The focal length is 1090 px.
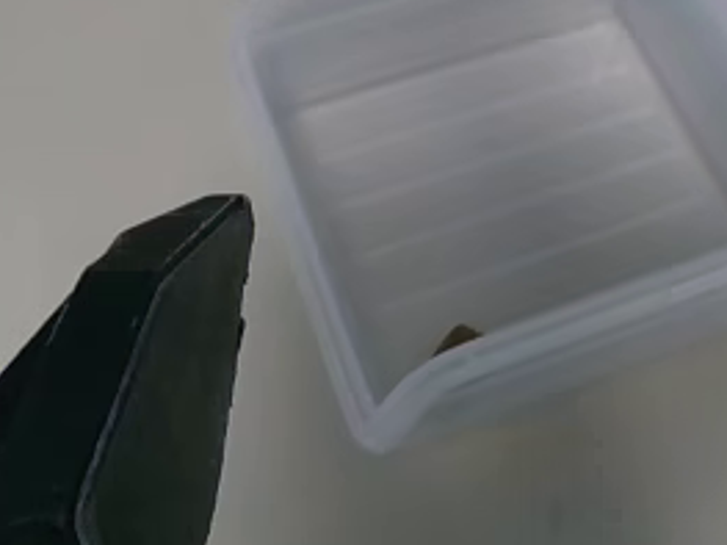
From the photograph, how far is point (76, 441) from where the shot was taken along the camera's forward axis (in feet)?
0.302

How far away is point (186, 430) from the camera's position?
0.113 m

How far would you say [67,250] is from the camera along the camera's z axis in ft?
0.774

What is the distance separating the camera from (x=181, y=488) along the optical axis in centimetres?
11.1

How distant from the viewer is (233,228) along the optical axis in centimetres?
13.0

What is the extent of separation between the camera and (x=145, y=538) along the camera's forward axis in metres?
0.100

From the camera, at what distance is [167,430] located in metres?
0.107

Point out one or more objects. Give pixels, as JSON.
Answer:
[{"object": "box", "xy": [523, 131]}]
